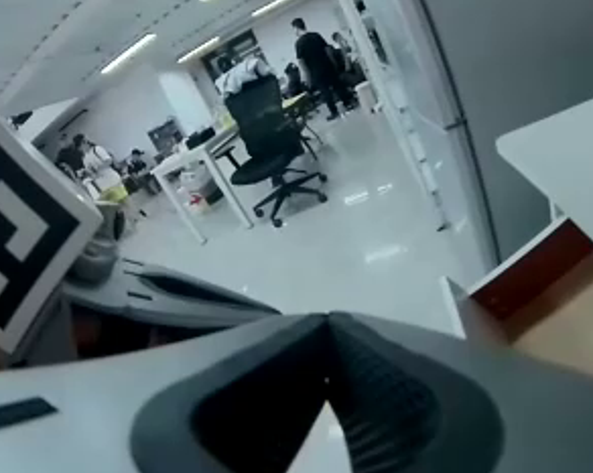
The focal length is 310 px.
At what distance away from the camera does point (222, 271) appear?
2.152 m

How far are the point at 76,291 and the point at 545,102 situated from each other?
32.29 inches

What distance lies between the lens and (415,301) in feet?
3.784

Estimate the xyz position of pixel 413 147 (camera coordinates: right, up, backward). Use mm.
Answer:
(474, 350, -1151)

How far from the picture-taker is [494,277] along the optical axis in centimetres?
41.5

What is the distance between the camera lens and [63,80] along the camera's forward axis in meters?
3.620

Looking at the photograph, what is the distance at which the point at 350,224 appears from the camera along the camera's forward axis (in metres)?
1.826

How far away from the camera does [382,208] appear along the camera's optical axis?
1.770 m

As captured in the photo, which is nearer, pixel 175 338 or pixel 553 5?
pixel 175 338

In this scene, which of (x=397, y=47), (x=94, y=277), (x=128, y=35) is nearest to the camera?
(x=94, y=277)

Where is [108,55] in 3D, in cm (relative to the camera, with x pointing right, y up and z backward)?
(-281.2, 242.9, -362.6)

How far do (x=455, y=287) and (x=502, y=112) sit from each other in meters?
0.416

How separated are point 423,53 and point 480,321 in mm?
500

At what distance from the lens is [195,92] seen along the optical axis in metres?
3.915

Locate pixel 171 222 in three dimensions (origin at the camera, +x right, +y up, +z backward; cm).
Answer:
(-152.1, 13.3, -370.8)

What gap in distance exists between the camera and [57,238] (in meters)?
0.098

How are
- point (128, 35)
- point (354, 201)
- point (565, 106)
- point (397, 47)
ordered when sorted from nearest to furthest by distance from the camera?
point (565, 106), point (397, 47), point (354, 201), point (128, 35)

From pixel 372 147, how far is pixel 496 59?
83.83 inches

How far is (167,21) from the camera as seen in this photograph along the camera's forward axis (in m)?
3.469

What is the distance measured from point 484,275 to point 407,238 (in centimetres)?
64.0

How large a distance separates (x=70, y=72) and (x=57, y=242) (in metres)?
5.289

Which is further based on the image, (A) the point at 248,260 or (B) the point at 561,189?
(A) the point at 248,260

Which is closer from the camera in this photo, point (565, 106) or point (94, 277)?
point (94, 277)
